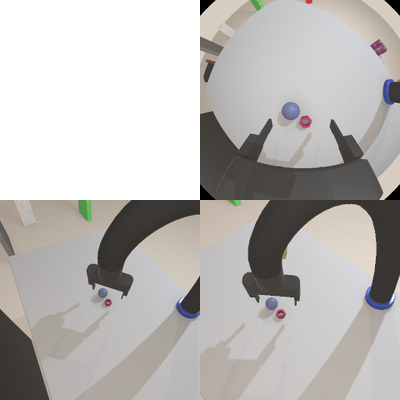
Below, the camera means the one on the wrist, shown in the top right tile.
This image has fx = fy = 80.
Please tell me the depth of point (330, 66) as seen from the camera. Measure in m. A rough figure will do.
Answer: Somewhere near 0.18 m.
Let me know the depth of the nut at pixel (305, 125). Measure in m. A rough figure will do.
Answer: That's 0.19 m.
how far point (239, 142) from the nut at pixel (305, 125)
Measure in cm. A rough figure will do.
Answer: Roughly 27 cm.
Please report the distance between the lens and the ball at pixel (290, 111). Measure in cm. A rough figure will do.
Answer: 15 cm, roughly.
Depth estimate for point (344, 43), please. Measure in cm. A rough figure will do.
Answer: 17 cm or so.
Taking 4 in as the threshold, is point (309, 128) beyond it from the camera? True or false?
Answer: True
